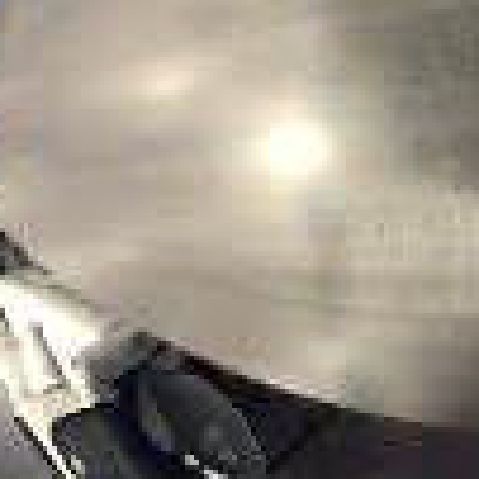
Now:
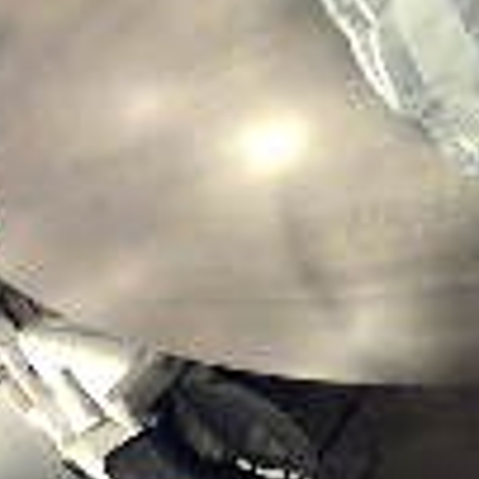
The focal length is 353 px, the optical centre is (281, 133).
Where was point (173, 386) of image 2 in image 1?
[139, 367]
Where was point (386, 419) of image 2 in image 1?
[344, 449]
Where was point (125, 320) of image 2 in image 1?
[109, 286]
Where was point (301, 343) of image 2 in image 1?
[288, 350]
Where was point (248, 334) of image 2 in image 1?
[235, 328]
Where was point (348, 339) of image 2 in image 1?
[332, 358]
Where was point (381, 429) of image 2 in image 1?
[337, 458]
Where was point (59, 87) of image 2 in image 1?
[88, 33]
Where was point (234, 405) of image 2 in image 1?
[196, 399]
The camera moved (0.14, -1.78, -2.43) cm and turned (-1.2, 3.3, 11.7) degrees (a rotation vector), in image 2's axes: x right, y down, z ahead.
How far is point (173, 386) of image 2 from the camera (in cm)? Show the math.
Same point in image 1: (139, 367)
Lens distortion: too large to triangulate
Depth ≈ 113.2 cm
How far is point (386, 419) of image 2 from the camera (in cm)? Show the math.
Same point in image 1: (344, 449)
Lens distortion: too large to triangulate
Depth ≈ 126.4 cm
